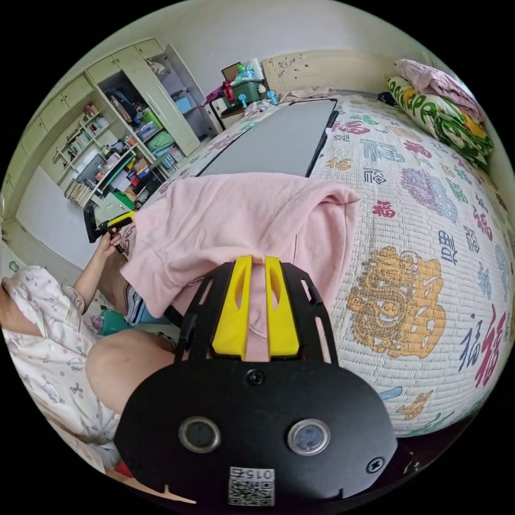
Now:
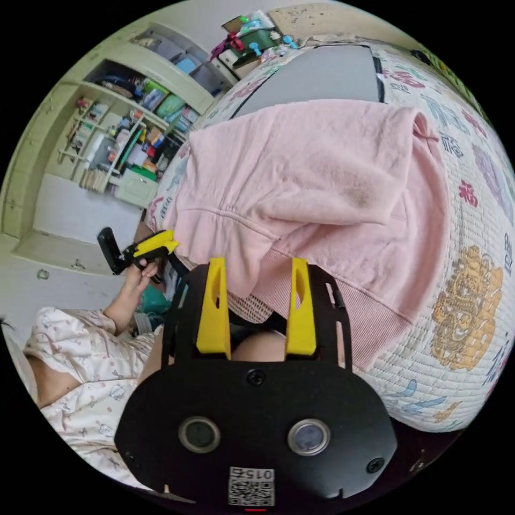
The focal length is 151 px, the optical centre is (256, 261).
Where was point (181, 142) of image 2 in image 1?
[164, 179]
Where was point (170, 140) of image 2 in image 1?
[154, 174]
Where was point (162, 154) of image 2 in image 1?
[144, 186]
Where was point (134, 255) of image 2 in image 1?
moved
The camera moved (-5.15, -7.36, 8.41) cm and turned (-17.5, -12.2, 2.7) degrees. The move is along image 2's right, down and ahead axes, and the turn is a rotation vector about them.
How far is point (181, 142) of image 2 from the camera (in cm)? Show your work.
Match in image 1: (164, 179)
Lens distortion: too large to triangulate
Depth by eye ≈ 188.6 cm
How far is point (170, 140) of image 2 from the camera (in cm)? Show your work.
Match in image 1: (154, 174)
Lens distortion: too large to triangulate
Depth by eye ≈ 172.0 cm
